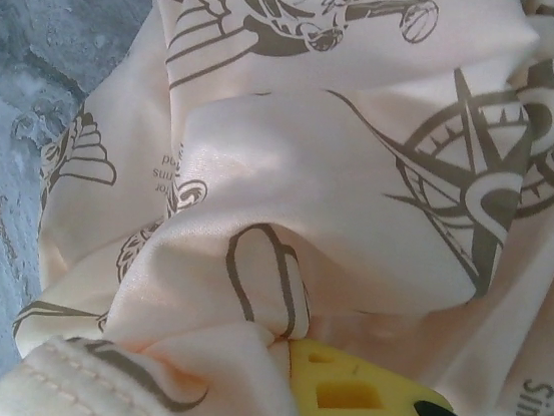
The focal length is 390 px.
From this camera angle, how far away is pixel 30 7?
0.33 meters

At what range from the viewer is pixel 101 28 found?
0.946 ft

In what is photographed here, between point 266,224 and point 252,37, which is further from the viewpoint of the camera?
point 252,37

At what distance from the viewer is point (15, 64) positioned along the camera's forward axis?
13.08 inches

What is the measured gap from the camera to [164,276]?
8.1 cm

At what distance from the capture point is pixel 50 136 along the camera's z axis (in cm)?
29.7

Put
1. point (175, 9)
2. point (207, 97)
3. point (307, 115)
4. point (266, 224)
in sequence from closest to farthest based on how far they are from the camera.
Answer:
point (266, 224)
point (307, 115)
point (207, 97)
point (175, 9)

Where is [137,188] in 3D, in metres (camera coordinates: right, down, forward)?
(-0.067, -0.009, 0.190)

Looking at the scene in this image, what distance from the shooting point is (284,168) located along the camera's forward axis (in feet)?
0.33

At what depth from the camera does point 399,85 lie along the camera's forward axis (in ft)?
0.39

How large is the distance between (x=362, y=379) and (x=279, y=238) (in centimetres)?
3.6

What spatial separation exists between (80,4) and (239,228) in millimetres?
305

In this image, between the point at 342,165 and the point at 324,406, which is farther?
the point at 342,165

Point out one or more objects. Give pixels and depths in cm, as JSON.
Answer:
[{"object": "t-shirt", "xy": [363, 171], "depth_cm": 10.6}]

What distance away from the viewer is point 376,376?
71mm

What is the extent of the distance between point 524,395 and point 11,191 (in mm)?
350

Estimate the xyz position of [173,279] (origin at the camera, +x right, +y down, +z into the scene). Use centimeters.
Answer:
(-2.1, 1.5, 8.1)

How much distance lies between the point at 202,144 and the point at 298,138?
0.088 ft
